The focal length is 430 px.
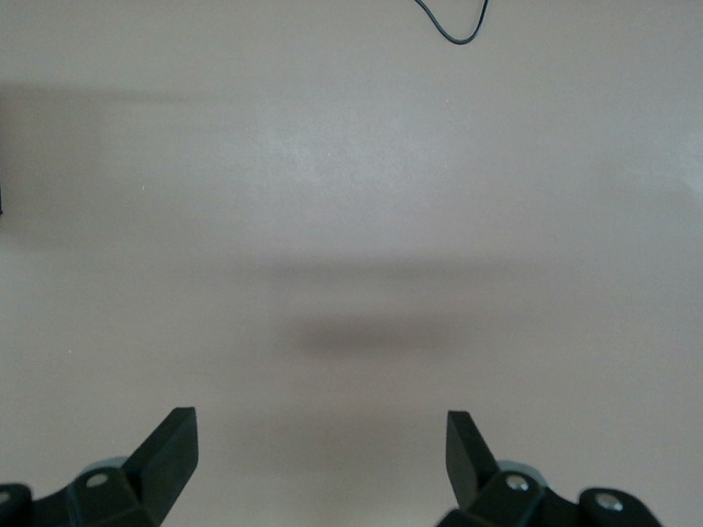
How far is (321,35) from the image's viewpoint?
20.26 inches

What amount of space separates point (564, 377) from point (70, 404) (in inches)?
26.60

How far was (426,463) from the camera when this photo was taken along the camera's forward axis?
0.591m

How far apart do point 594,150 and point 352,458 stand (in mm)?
519

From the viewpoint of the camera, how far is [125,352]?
22.38 inches

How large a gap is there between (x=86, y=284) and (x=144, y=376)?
14.3 centimetres

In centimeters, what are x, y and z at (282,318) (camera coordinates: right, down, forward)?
(-9.4, 7.1, 56.3)

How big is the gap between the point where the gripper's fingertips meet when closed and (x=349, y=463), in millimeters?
480

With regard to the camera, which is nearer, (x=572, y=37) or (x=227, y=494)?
(x=572, y=37)

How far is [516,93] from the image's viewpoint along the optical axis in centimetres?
52.4

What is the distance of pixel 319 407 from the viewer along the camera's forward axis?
1.903ft

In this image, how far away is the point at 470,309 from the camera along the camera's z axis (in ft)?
1.842

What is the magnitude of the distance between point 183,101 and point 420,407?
503mm

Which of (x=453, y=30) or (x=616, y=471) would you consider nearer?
(x=453, y=30)

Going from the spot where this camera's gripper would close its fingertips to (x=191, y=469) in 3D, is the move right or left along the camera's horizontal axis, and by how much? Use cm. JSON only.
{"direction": "left", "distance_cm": 4.6}

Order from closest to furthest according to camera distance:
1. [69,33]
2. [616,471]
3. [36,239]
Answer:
[69,33] < [36,239] < [616,471]

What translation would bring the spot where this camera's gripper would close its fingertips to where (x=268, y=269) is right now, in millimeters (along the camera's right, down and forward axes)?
(-101, -54, 390)

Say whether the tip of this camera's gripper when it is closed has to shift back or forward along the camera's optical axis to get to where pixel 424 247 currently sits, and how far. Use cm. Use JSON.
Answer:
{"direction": "forward", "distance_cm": 38.6}

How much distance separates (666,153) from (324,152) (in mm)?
433

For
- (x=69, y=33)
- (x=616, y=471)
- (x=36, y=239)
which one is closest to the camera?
(x=69, y=33)

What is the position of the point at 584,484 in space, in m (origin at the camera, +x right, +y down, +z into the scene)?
(0.326, 0.311, 0.596)

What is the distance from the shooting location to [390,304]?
22.05 inches

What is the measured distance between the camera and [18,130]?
52.8 centimetres

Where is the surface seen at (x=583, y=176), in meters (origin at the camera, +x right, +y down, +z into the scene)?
(0.293, -0.114, 0.538)

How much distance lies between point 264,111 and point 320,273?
0.706 ft

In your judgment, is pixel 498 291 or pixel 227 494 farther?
pixel 227 494

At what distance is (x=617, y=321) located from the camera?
0.564 meters
